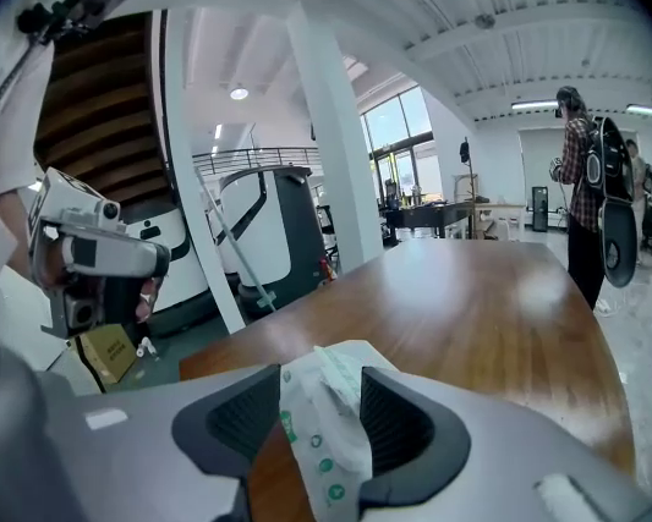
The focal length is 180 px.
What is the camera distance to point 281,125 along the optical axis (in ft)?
20.225

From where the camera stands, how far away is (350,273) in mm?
564

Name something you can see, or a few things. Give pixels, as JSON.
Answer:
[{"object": "crumpled pack", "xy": [323, 438]}]

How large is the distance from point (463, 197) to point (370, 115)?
449.9 cm

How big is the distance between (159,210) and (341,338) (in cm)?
166.2

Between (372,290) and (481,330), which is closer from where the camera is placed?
(481,330)

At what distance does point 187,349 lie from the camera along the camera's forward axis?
1.031 metres

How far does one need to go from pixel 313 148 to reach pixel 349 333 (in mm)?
8326

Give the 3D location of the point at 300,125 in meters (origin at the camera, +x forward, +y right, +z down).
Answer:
(6.530, -0.968, -5.447)

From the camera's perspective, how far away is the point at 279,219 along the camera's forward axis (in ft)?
4.132

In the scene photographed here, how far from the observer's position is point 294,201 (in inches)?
51.40

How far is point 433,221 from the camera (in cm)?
121.3

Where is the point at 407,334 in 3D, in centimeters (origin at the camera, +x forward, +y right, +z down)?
(25.4, 12.5, 10.9)

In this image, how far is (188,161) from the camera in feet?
2.332

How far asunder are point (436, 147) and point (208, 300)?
6500 millimetres

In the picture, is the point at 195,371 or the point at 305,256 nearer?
the point at 195,371

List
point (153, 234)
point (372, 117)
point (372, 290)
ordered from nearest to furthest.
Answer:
1. point (372, 290)
2. point (153, 234)
3. point (372, 117)

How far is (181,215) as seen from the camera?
4.551 ft
